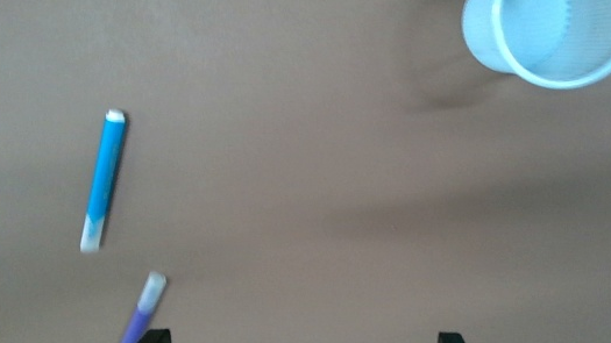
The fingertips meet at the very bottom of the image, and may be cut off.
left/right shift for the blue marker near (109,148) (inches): left by 7
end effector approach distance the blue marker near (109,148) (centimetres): 23
